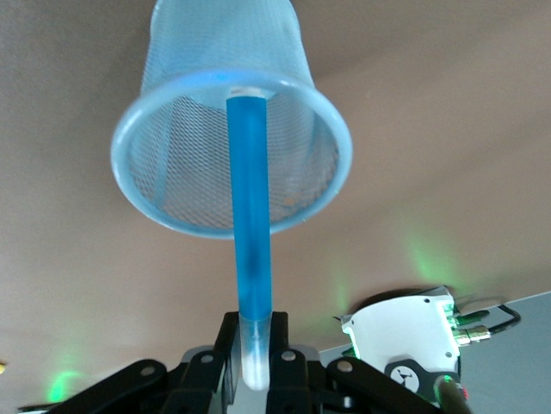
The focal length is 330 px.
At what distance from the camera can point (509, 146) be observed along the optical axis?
273 mm

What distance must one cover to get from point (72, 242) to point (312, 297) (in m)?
0.32

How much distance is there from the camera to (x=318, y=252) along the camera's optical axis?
0.38 m

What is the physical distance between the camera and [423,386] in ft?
1.43

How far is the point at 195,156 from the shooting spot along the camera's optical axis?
6.80 inches

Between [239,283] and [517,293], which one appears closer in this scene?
[239,283]

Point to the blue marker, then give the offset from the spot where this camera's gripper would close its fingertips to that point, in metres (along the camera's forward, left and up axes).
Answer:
(250,233), offset (-0.033, 0.000, 0.050)

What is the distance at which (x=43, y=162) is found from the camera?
237mm

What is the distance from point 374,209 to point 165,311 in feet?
1.08

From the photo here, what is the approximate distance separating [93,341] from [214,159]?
1.712ft

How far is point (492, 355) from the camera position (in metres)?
0.61

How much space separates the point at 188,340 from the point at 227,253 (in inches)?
12.36

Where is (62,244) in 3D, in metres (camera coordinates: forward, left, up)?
(0.319, 0.208, -0.035)

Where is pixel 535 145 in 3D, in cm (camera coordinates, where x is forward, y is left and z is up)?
(27.5, -21.5, 5.3)

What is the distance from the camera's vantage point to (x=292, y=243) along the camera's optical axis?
1.187ft

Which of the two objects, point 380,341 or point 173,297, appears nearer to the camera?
point 173,297

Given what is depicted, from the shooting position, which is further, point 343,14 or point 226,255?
point 226,255

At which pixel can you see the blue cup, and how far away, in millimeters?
(196, 148), 175 millimeters

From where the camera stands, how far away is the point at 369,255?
15.86 inches
